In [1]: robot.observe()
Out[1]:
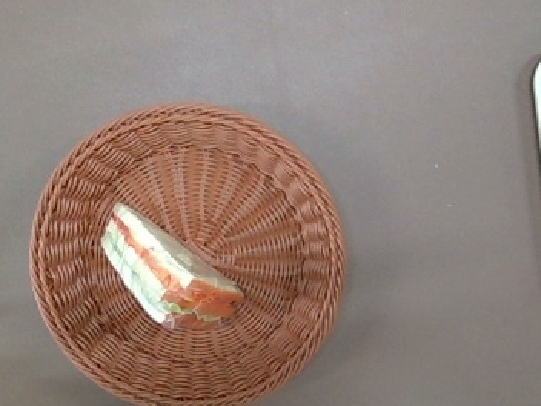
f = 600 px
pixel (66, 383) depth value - 61.8 cm
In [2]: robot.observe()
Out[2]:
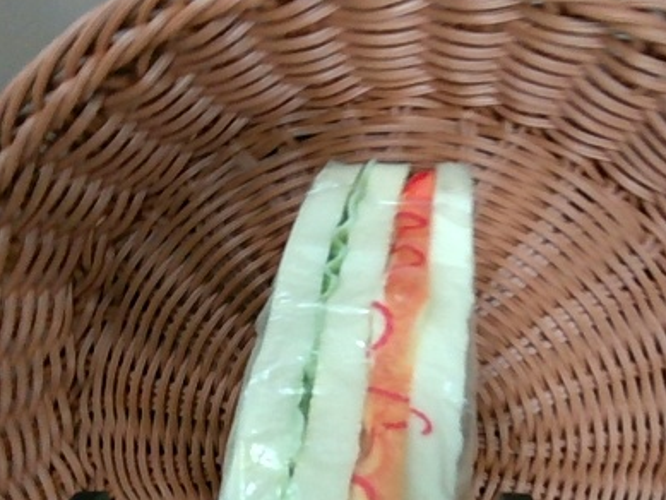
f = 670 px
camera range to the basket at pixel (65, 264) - 21.6 cm
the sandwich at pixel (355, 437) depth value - 14.0 cm
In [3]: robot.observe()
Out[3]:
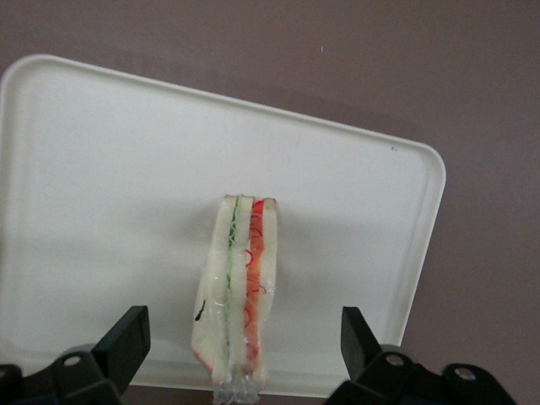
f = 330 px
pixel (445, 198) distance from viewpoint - 32.5 cm
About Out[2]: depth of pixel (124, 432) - 23.2 cm
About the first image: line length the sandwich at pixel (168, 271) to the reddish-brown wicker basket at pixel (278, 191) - 14.9 cm
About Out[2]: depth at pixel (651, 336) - 21.4 cm
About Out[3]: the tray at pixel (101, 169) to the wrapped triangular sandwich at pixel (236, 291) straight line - 15.2 cm
